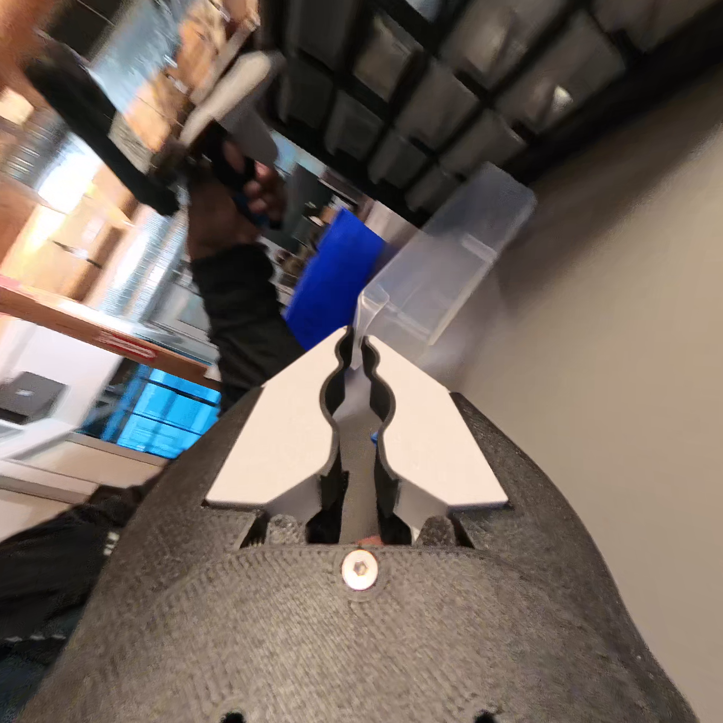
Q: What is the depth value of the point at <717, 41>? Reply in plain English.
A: In this image, the depth of the point at <717, 41> is roughly 13.0 cm.
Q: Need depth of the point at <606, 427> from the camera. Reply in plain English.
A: The camera is separated from the point at <606, 427> by 11.5 cm.
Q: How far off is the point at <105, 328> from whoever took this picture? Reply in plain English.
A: Looking through the camera, the point at <105, 328> is about 254.8 cm away.
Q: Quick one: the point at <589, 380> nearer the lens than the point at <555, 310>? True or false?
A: True.
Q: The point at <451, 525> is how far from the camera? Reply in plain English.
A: The z-distance from the camera to the point at <451, 525> is 6.0 cm.
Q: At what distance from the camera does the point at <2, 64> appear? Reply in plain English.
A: From the viewpoint of this photo, the point at <2, 64> is 219.9 cm away.
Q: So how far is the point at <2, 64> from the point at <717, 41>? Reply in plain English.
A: Taking depth into account, the point at <2, 64> and the point at <717, 41> are 399.5 cm apart.
